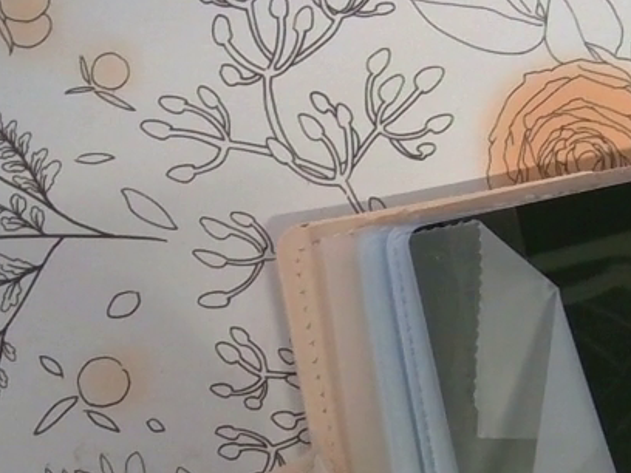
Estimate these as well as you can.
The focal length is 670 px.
Prompt: need distance the spot at 183,458 to the spot at 444,283
Answer in cm. A rough figure will do. Leave out the unit.
Response: 5

Prompt: Please give distance of the spot at 178,127 from the spot at 235,118. Answer in cm. A rough figure will do. Leave out the unit.
Response: 1

Prompt: What's the distance from my viewpoint to the spot at 178,127 in cm? A rough figure will do. Leave out the unit.
Response: 12

Prompt: how far away is the spot at 235,118 from the camera in this shot
Answer in cm. A rough figure will do. Leave out the unit.
Response: 12

Prompt: What is the depth value of the spot at 146,411 in cm? A rough figure will do. Leave out the unit.
Response: 11

